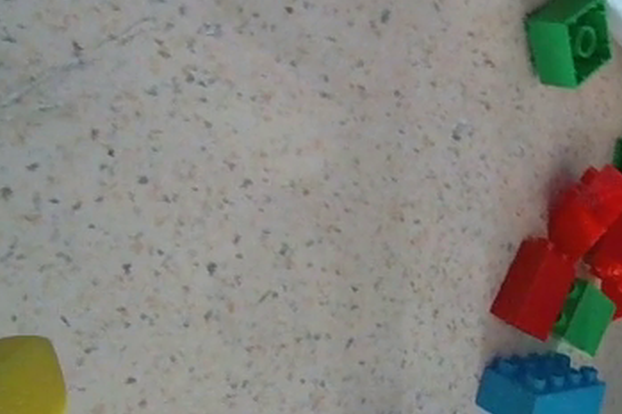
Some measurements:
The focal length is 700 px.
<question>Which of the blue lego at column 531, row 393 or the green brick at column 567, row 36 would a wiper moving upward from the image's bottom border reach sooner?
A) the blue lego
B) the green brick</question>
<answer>A) the blue lego</answer>
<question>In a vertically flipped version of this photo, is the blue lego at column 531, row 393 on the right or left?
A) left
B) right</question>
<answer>B) right</answer>
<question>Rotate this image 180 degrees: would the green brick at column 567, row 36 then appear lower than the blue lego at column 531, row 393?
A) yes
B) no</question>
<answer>A) yes</answer>
